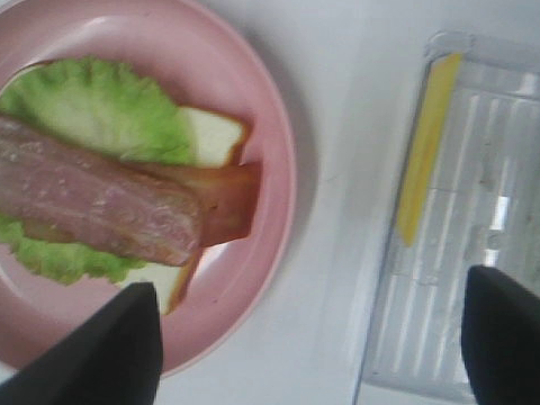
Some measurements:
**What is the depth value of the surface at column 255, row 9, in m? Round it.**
approximately 0.31 meters

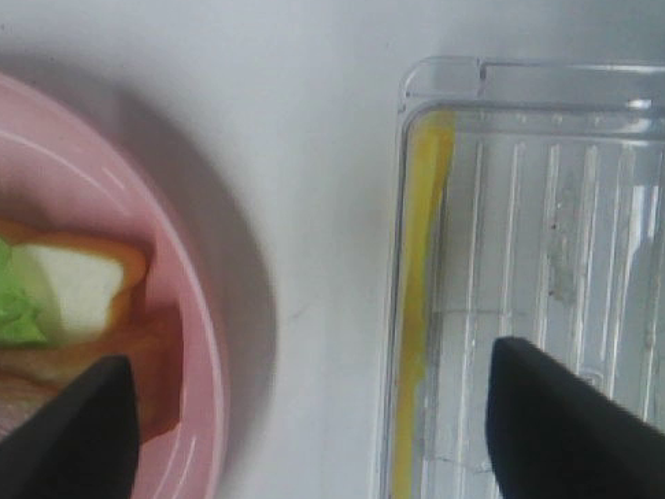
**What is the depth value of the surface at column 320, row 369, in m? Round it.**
approximately 0.24 meters

